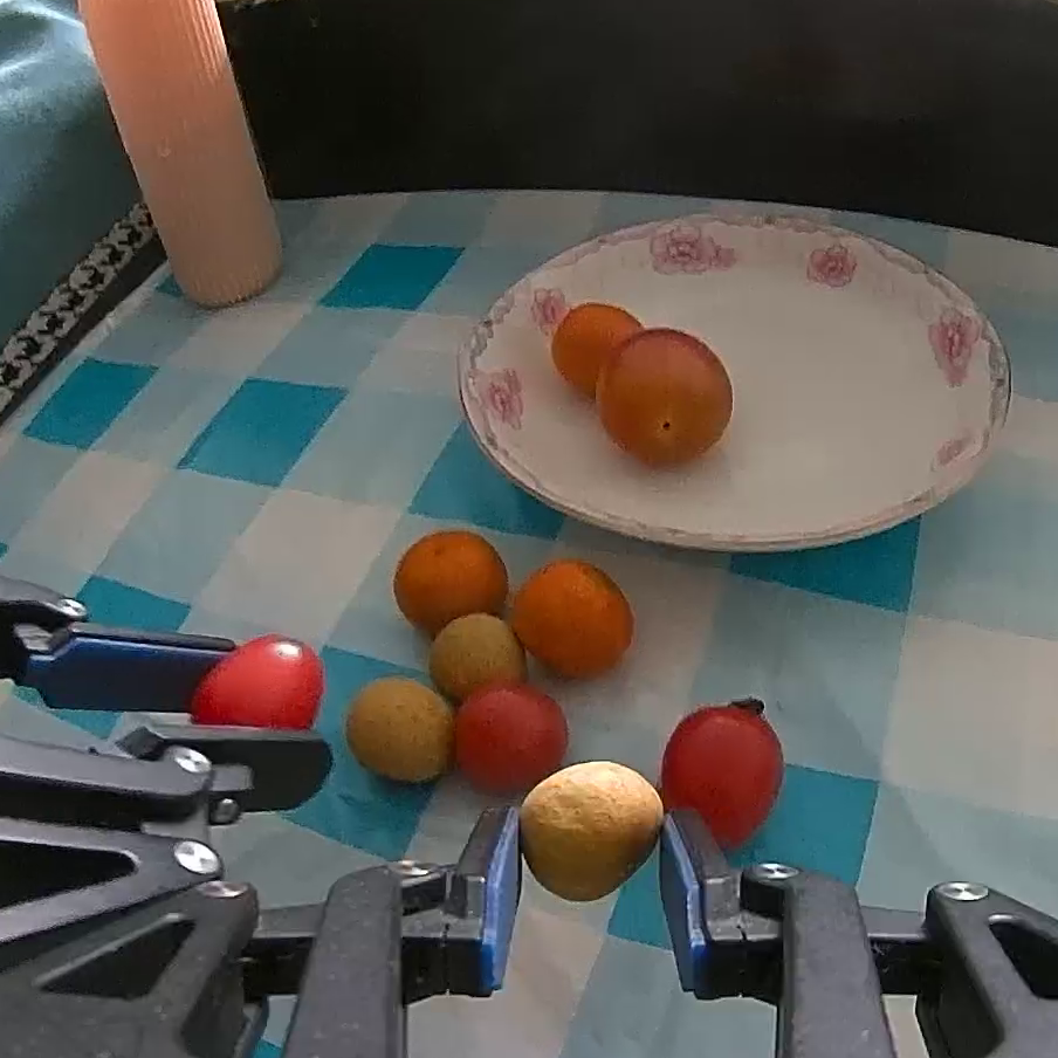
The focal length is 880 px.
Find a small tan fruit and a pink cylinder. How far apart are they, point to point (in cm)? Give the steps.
Small tan fruit: pixel (590, 819), depth ≈ 13.7 cm
Pink cylinder: pixel (148, 6), depth ≈ 26.3 cm
Difference across the image ≈ 34.5 cm
Depth difference = 26.3 − 13.7 = 12.6 cm
Distance = √(difference across the image² + depth difference²) = √(34.5² + 12.6²) = 36.7 cm
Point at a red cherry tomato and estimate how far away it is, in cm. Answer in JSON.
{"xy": [272, 682], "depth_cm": 18.0}
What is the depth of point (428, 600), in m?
0.25
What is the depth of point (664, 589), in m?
0.26
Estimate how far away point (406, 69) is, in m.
0.37
